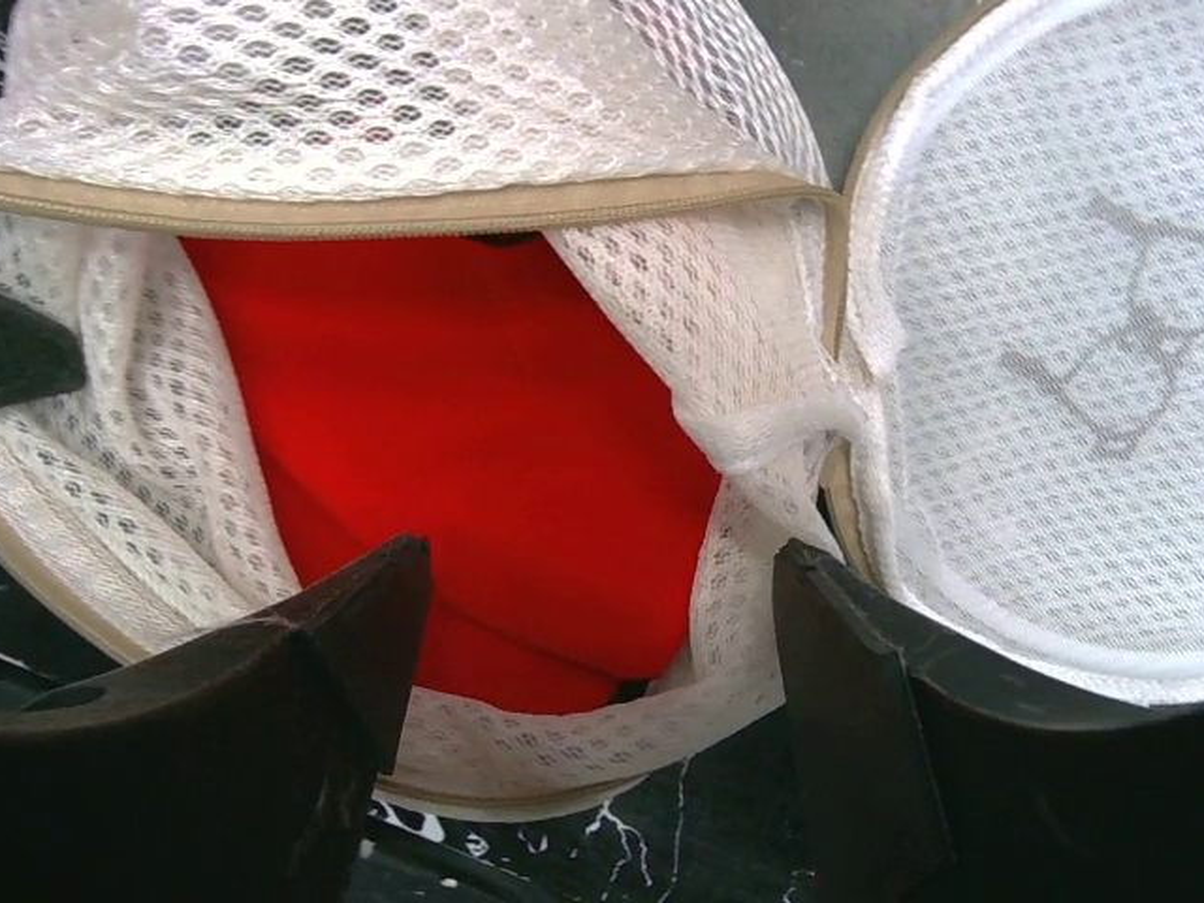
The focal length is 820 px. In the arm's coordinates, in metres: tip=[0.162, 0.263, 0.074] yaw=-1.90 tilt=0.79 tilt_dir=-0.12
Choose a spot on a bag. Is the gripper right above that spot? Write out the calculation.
Bag: pixel (1088, 330)
Where the gripper would land: (610, 543)
Gap right in the picture ≈ 0.101 m
Gap up in the picture ≈ 0.043 m
Picture right, in the arm's axes = (cos(yaw), sin(yaw)) = (cos(-1.90), sin(-1.90)) = (-0.323, -0.946)
Picture up, in the arm's axes = (-sin(yaw), cos(yaw)) = (0.946, -0.323)
Move = gap right × picture right + gap up × picture up = 0.101 × (-0.323, -0.946) + 0.043 × (0.946, -0.323) = (0.008, -0.109) m
Goal = tip + move = (0.162, 0.263) + (0.008, -0.109) = (0.170, 0.154) m
Length of the move = √(0.008² + (-0.109)²) = 0.109 m
Lined up (within 0.02 m)? 0.109 ≥ 0.02, so no
